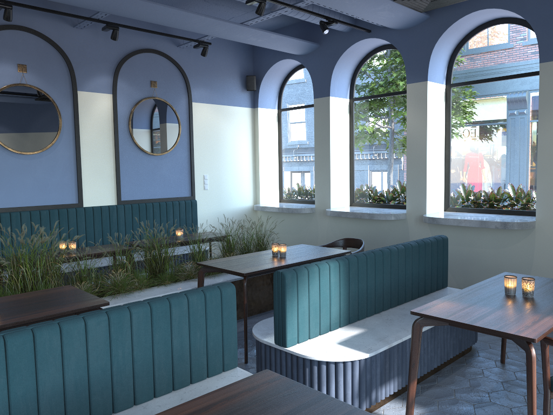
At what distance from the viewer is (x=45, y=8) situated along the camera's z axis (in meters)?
5.46

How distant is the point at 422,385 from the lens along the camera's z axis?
3545 mm

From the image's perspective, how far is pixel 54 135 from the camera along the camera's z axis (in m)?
6.10

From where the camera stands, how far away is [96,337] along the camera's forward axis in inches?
87.2

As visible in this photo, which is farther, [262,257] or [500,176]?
[500,176]

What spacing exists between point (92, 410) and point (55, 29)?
537 centimetres

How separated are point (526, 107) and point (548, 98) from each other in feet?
2.07

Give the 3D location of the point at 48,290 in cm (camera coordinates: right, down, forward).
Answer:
(-167, 61, 351)

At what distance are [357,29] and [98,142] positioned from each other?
391 cm

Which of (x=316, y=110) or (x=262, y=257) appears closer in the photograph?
(x=262, y=257)

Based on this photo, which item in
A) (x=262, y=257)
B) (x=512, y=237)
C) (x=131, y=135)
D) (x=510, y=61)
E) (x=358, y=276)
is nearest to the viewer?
(x=358, y=276)

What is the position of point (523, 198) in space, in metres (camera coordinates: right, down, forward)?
(2.97, -0.11, 5.76)

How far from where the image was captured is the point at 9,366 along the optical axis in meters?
1.97

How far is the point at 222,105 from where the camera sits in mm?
7920

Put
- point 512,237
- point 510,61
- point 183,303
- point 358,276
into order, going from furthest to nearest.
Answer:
point 510,61, point 512,237, point 358,276, point 183,303

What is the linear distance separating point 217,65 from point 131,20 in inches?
60.8

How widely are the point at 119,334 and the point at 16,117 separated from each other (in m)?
4.56

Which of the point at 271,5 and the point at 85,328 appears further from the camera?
the point at 271,5

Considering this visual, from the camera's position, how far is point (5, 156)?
18.8 feet

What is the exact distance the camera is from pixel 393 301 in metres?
3.95

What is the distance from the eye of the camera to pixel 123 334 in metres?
2.31

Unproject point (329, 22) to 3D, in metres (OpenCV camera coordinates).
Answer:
(0.65, -2.29, 5.94)

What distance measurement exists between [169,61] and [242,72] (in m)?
1.41
